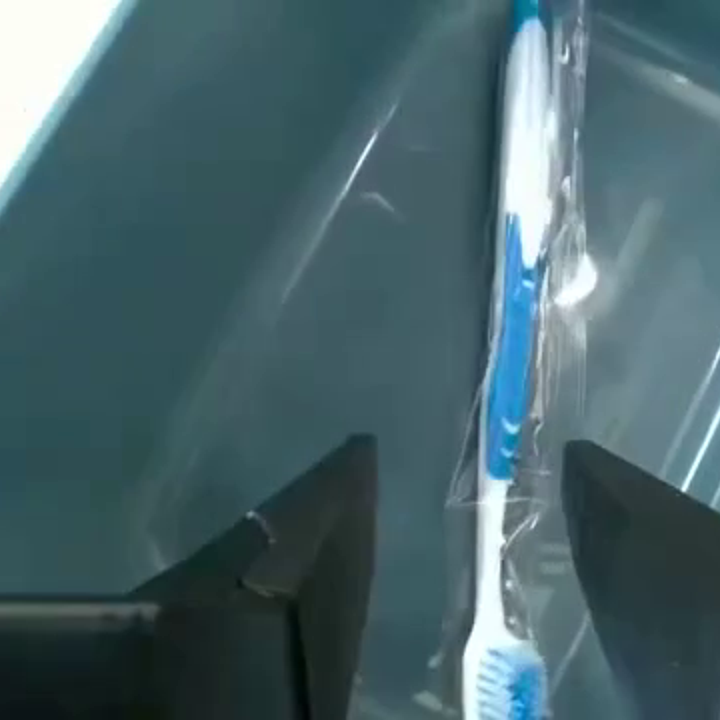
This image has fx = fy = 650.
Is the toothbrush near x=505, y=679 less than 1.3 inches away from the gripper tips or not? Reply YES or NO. NO
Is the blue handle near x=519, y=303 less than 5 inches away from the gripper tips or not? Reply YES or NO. YES
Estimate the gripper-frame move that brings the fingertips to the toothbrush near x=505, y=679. 0.4 inches to the right, 2.3 inches down, 0.5 inches forward
